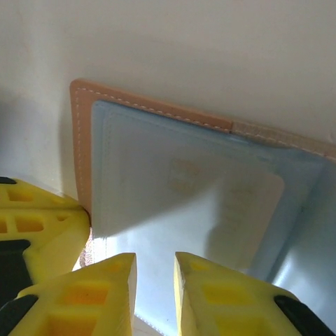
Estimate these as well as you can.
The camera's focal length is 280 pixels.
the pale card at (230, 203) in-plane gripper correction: 2.3 centimetres right and 2.4 centimetres up.
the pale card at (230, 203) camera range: 8.5 centimetres.
